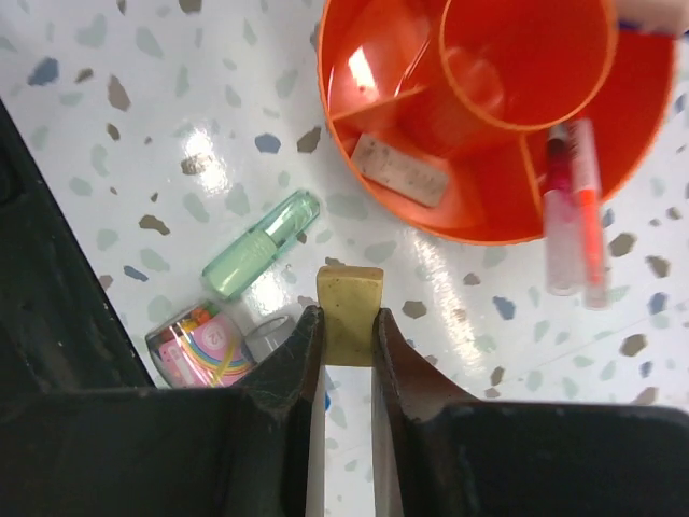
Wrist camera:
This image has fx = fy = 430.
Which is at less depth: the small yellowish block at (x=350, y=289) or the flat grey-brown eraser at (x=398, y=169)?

the small yellowish block

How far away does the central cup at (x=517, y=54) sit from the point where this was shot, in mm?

202 millimeters

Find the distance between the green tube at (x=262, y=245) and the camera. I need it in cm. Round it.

26 centimeters

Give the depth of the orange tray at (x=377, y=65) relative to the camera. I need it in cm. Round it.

24 centimeters

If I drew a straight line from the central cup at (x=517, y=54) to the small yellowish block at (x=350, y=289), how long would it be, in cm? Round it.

15 centimeters

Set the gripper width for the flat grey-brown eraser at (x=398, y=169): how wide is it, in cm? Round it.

2 centimeters

